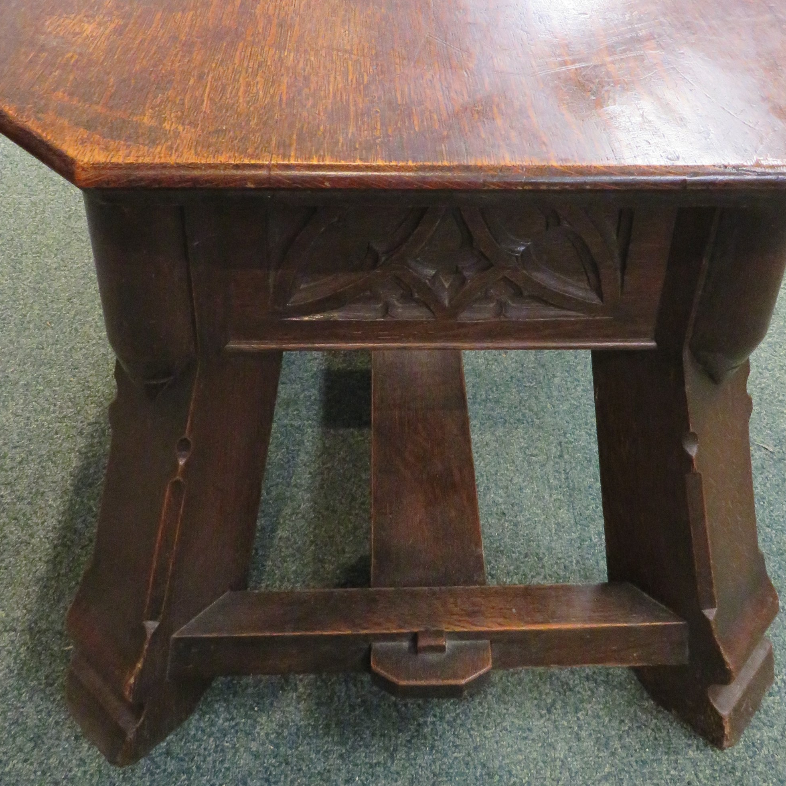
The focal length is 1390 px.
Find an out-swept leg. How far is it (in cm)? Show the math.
Position in the image: (162, 485)
Edge pixels: (137, 757), (179, 213)
Size in the image = √((179 - 137)² + (757 - 213)²) = 546 px
True size ≈ 44.1 cm
Distance = focal length × true size / size in the image = 1390 × 44.1 / 546 = 112.3 cm
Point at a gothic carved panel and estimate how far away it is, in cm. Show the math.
Position in the image: (453, 263)
Edge pixels: (274, 269), (625, 257)
Size in the image = √((625 - 274)² + (269 - 257)²) = 351 px
True size ≈ 25.8 cm
Distance = focal length × true size / size in the image = 1390 × 25.8 / 351 = 102.2 cm
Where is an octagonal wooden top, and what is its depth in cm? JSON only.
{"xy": [429, 23], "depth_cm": 105.6}
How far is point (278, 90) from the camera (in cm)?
96.0
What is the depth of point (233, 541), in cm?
120.1
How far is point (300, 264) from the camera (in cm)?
101.2
